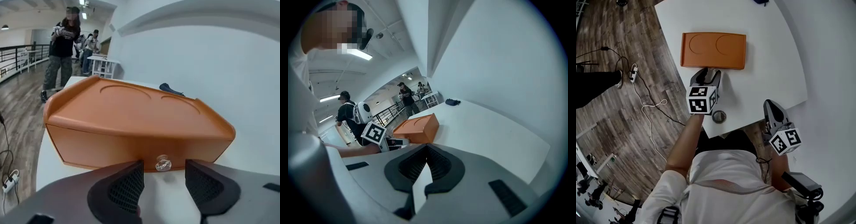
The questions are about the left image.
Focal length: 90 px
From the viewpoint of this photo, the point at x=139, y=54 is 130.0 cm away.
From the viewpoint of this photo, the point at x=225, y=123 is 12.0 cm away.
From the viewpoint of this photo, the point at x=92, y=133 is 8.1 cm away.
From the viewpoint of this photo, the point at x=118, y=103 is 11.5 cm away.
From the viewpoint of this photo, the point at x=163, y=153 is 9.5 cm away.
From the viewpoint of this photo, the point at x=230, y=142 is 9.9 cm away.
